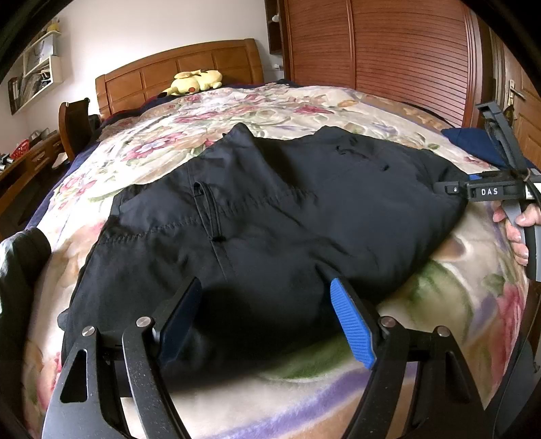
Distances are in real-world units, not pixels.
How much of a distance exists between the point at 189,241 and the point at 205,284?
0.049 meters

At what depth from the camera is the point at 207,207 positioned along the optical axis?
0.195 meters

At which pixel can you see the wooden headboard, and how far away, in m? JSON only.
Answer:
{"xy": [178, 67], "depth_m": 1.251}

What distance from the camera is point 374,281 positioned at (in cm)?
12.9

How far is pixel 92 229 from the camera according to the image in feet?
0.789

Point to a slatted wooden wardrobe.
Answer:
(390, 43)

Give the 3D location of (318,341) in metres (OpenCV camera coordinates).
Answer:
(0.033, 0.081, 0.120)

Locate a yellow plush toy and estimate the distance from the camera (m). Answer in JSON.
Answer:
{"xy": [196, 82], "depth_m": 1.226}

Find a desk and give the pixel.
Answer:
(29,158)

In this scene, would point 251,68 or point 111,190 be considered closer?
point 111,190

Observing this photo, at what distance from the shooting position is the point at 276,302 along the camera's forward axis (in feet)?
0.388

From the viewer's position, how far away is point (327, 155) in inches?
10.95

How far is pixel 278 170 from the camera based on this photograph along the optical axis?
247 mm

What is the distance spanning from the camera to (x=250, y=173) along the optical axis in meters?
0.236

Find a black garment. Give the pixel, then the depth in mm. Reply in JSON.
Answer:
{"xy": [271, 209], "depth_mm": 197}

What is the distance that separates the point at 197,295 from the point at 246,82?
6.260 feet

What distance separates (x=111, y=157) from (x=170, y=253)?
649 millimetres

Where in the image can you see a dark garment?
(22, 257)

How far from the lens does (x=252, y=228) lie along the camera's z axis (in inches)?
6.94

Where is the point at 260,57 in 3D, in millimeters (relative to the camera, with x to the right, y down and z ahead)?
(-84, -1527, 1546)

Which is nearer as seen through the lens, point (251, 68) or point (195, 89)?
point (195, 89)

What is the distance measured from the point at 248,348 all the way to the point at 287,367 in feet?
0.100

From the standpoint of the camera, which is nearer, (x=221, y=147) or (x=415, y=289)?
(x=415, y=289)
